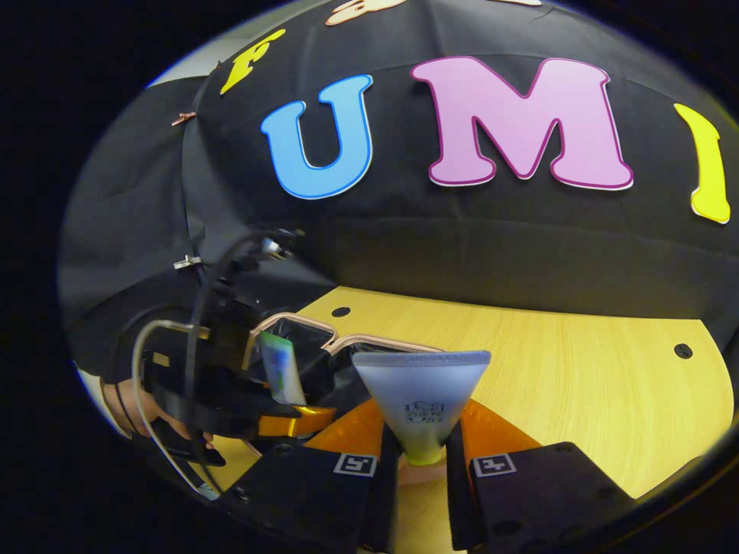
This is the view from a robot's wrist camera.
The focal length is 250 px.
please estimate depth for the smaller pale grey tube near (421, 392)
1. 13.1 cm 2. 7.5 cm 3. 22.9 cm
2.
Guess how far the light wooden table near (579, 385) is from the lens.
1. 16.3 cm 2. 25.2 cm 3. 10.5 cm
2.
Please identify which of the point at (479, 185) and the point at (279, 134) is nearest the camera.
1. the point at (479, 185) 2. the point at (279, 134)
1.
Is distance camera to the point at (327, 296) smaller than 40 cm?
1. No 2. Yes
1.
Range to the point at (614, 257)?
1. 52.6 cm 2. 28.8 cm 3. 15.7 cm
2.
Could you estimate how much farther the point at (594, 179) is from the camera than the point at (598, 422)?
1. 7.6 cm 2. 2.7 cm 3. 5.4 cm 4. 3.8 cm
1.
